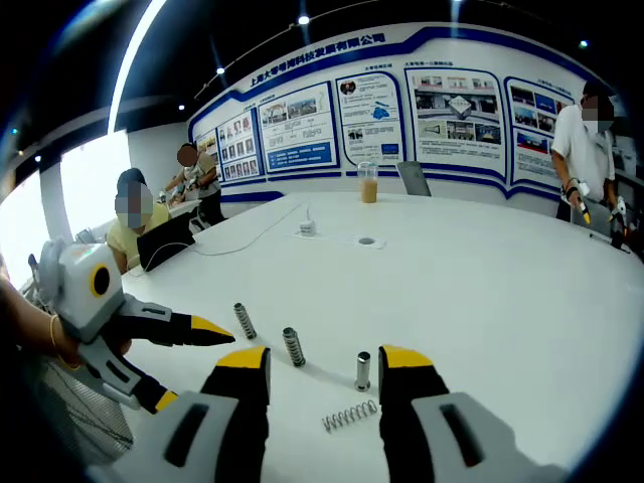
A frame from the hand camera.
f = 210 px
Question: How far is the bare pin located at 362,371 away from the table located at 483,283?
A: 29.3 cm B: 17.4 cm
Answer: A

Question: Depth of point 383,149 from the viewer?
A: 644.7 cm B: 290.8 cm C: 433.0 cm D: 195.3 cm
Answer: D

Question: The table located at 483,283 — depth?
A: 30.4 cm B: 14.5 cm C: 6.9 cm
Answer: A

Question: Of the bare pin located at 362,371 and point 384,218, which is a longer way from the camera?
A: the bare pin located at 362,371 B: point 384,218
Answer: B

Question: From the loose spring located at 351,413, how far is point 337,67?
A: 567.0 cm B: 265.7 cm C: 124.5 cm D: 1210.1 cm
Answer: B

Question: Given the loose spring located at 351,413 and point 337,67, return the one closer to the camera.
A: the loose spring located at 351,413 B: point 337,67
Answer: A

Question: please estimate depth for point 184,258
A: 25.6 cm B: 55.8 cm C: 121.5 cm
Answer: B

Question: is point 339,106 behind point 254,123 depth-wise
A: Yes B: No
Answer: B

